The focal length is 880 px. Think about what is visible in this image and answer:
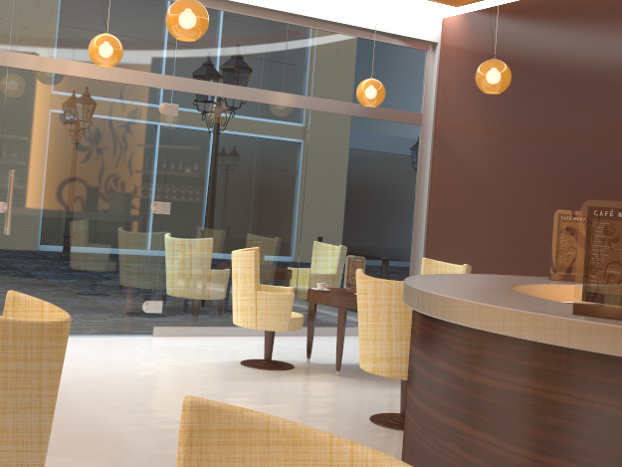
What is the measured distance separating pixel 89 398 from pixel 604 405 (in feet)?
13.0

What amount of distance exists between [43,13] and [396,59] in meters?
4.12

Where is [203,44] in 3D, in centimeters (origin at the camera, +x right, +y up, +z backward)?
(-111, 195, -900)

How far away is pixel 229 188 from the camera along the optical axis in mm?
9260

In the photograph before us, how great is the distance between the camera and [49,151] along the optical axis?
27.1 feet

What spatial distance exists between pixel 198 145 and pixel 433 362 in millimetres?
5740

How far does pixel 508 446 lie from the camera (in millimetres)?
3288

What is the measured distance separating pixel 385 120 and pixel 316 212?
4.60 feet

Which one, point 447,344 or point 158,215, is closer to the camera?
point 447,344

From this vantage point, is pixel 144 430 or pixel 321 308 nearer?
pixel 144 430

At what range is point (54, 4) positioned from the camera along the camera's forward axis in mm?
8187

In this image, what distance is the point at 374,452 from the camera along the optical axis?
1583 mm

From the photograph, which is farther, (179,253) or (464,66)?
(464,66)

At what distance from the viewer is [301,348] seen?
9.00 meters

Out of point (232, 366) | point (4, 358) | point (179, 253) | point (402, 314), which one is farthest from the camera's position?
point (179, 253)

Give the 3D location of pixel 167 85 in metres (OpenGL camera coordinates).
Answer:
(-1.45, 1.50, -8.82)

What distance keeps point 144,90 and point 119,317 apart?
2.27 metres

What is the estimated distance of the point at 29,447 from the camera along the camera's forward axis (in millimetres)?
2764

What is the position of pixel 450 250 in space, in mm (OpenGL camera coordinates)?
(1588, -189, -10156)

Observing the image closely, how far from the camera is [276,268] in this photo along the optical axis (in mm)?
9610

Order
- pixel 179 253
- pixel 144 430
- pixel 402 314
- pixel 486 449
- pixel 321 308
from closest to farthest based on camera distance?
1. pixel 486 449
2. pixel 144 430
3. pixel 402 314
4. pixel 179 253
5. pixel 321 308

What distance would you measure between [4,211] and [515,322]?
19.9ft

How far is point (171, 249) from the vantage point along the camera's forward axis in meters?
8.97
